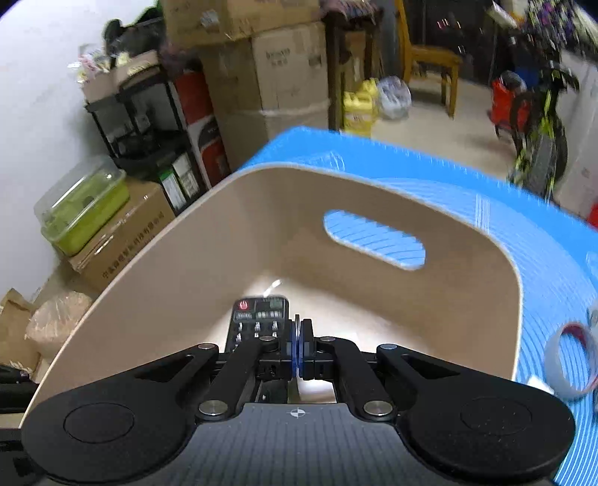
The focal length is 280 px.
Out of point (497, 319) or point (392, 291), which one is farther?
point (392, 291)

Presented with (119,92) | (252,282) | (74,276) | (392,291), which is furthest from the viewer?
(74,276)

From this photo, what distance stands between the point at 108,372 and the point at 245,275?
144 mm

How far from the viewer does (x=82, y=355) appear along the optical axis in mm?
126

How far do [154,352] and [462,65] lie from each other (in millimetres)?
3298

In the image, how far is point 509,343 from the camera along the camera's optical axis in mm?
104

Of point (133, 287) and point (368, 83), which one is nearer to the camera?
point (133, 287)

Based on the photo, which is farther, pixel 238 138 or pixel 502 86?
pixel 502 86

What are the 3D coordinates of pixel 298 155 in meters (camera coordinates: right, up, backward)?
(0.001, 0.170, -0.418)

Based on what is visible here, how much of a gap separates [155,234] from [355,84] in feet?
4.06

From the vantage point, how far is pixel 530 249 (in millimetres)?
263

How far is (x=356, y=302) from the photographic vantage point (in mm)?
246

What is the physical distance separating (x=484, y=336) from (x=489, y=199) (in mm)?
282

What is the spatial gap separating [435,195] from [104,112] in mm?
1156

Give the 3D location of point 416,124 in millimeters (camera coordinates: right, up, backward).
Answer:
(721, 841, -1428)

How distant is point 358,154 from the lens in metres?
0.41

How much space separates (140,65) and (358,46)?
1.07m

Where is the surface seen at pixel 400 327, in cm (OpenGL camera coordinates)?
(9.0, -5.6, -22.6)

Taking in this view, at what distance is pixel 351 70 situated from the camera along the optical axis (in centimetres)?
116.8

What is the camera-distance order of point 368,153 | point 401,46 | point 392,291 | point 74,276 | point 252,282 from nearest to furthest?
point 392,291 < point 252,282 < point 368,153 < point 74,276 < point 401,46

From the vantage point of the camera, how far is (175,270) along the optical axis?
178mm

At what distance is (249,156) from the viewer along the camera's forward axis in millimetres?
964

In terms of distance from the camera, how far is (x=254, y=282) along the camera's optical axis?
26.0 cm
